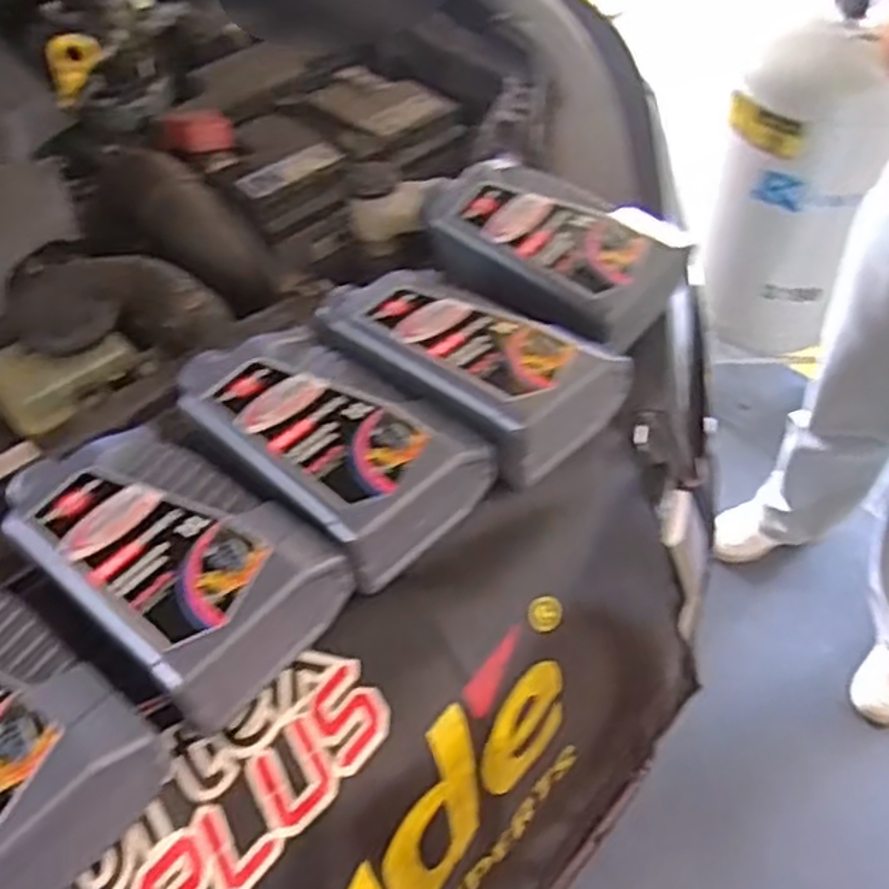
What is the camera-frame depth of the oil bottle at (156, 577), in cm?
53.1
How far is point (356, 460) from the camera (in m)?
0.557
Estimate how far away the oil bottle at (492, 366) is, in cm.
62.8
